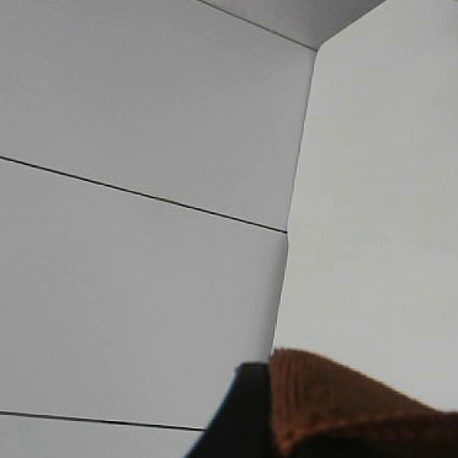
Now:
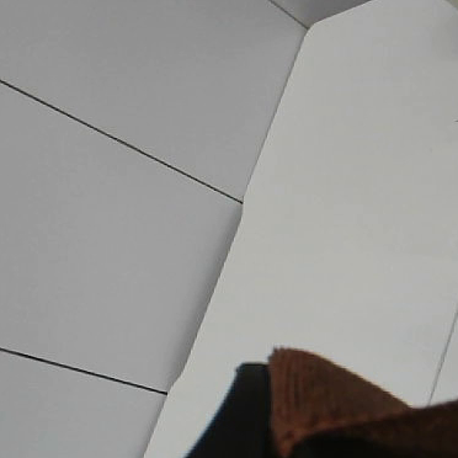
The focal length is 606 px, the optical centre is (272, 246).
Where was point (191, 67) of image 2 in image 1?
[211, 113]
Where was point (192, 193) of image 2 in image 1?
[235, 233]
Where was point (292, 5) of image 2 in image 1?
[297, 32]
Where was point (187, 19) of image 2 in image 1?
[199, 68]
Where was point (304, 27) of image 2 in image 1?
[313, 50]
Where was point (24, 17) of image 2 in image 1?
[48, 102]
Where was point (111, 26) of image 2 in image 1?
[129, 92]
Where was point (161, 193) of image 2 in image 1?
[206, 239]
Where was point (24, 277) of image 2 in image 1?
[91, 345]
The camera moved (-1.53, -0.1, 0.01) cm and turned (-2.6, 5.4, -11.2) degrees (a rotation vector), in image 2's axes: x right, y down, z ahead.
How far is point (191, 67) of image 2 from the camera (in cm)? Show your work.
In image 1: (211, 113)
Lens distortion: small
With the camera's turn undone = (211, 113) rotated by (2.6, -5.4, 11.2) degrees = (182, 67)
Disparity in x = 182 - 191 = -9 px, too small to triangulate
Depth by eye: about 111.2 cm
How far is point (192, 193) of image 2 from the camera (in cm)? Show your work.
In image 1: (235, 233)
Lens distortion: small
With the camera's turn undone = (235, 233) rotated by (2.6, -5.4, 11.2) degrees = (183, 193)
Disparity in x = 183 - 192 = -9 px, too small to triangulate
Depth by eye: about 112.8 cm
